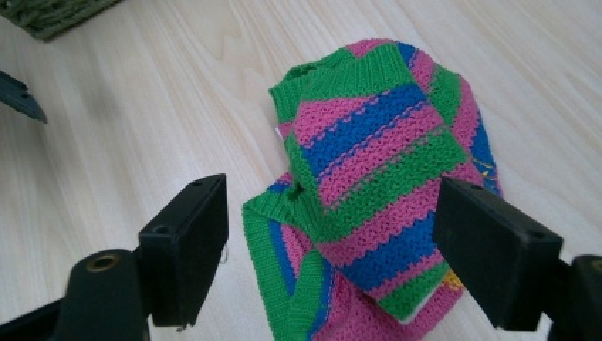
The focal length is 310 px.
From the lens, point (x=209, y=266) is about 8.0 cm away.
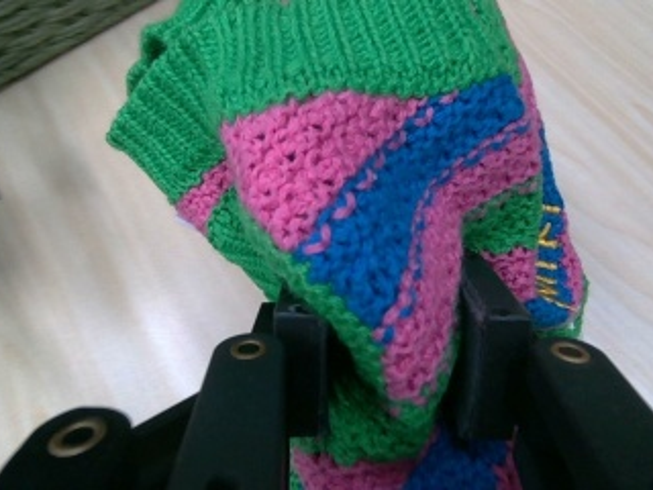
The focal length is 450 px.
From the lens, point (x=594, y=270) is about 21.2 cm away.
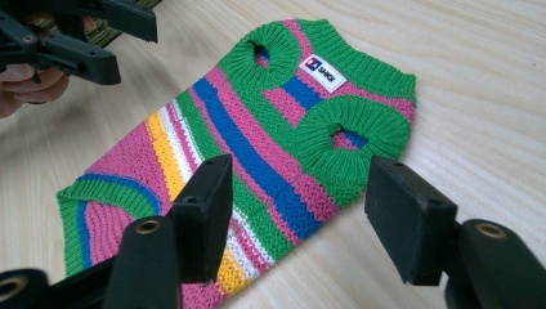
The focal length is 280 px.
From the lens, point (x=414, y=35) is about 19.4 cm away.
